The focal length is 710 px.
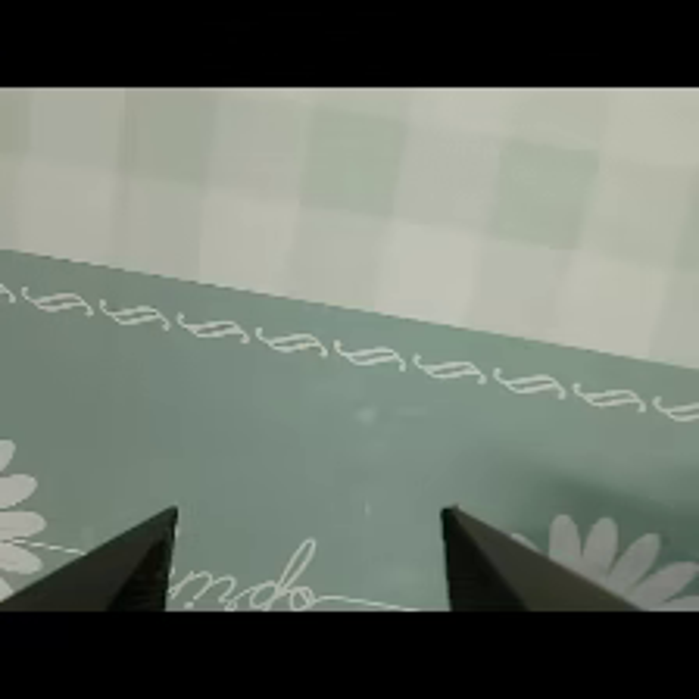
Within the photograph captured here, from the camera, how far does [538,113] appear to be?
0.300m

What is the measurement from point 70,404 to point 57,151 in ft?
0.374

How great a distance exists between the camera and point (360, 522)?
1.121ft

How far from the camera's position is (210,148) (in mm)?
310

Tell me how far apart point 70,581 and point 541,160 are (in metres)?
0.257

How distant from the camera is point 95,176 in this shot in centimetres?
31.6

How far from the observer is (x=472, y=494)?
33.6 centimetres

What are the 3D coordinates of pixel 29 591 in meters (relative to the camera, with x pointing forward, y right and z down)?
(0.139, -0.053, 0.039)

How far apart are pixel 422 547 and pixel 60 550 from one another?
17.7cm

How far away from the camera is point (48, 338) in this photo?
1.090 ft

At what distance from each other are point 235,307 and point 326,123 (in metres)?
0.089

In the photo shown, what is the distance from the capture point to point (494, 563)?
159mm

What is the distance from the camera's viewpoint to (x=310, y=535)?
0.344 metres

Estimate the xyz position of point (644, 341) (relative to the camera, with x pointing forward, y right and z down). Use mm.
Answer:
(318, 151, -21)

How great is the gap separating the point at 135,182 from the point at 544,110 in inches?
6.97

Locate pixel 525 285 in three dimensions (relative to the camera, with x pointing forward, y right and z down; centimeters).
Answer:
(31.5, 9.8, -4.5)

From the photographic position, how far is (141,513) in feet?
1.138

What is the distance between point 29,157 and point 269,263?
0.377 feet
